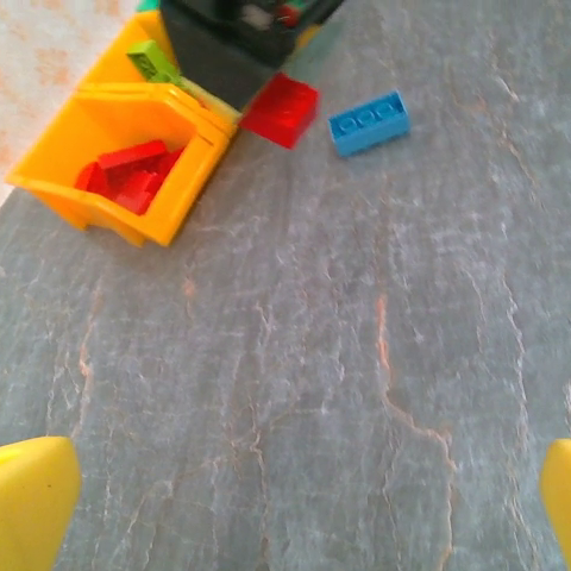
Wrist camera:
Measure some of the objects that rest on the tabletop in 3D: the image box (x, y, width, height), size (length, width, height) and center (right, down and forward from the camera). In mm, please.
blue toy brick: [328, 90, 82, 67]; [64, 38, 23]; [72, -134, 396] mm

